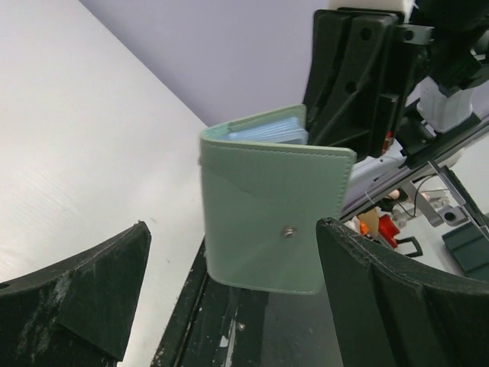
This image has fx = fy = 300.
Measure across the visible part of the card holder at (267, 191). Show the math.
Actual size ≈ 11.0 cm
Opposite edges: (277, 110), (277, 291)
Apparent size = 291 - 110 = 181 px
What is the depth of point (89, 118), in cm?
47.5
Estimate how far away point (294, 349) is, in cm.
50.7
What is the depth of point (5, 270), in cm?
27.5
